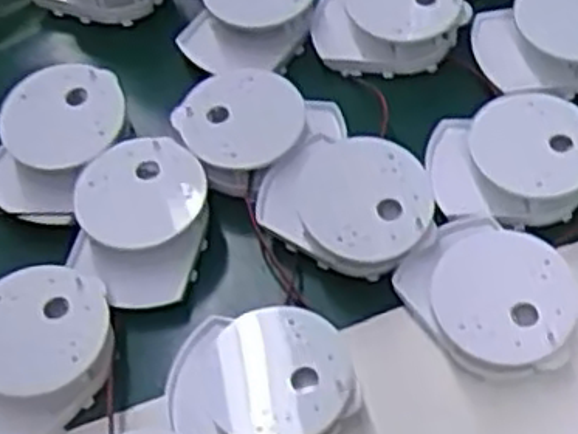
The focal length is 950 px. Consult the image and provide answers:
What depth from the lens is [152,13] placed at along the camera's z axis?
568 millimetres

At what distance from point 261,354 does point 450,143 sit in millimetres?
148

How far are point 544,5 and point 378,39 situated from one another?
94 mm

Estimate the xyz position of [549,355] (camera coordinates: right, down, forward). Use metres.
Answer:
(0.111, 0.059, 0.400)

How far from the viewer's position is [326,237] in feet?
1.45

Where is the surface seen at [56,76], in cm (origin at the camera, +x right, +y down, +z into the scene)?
(-12.1, -7.4, 50.3)

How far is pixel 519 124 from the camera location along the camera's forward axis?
465mm

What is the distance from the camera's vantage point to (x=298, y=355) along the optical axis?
1.347 feet

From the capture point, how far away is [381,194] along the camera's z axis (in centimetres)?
44.7

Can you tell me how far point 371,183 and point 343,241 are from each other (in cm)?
3.2

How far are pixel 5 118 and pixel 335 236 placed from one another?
0.623 feet

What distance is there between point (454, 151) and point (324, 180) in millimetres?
69

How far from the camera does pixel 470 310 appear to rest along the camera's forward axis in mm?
412

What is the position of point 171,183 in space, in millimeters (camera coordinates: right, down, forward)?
(-58, -16, 469)

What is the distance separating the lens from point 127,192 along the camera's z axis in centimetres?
47.0

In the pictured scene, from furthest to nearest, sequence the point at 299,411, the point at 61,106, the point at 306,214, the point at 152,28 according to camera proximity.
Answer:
the point at 152,28
the point at 61,106
the point at 306,214
the point at 299,411

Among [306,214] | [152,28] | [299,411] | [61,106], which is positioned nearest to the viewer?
[299,411]

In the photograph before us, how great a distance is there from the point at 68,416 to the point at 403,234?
172 millimetres

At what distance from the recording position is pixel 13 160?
0.49 m

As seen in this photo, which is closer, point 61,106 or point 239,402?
point 239,402

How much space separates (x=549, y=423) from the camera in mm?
417

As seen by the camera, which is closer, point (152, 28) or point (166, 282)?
point (166, 282)

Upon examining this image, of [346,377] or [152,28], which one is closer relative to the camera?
[346,377]
